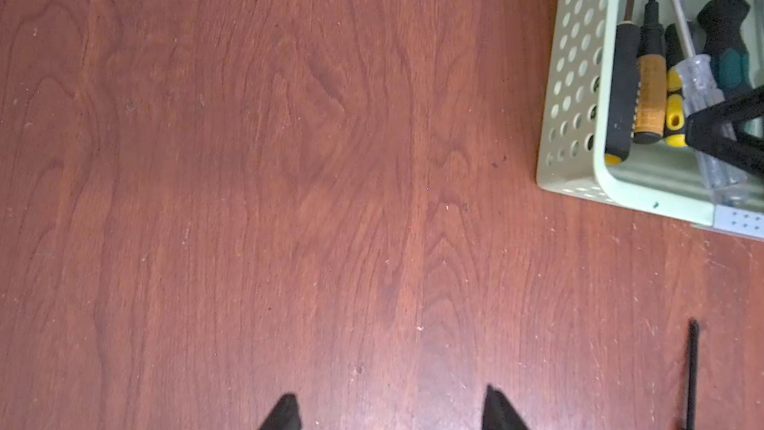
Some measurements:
**Question:** Fingertips: closer than 13 inches to the screwdriver at (622,96)? Answer yes or no.
**Answer:** yes

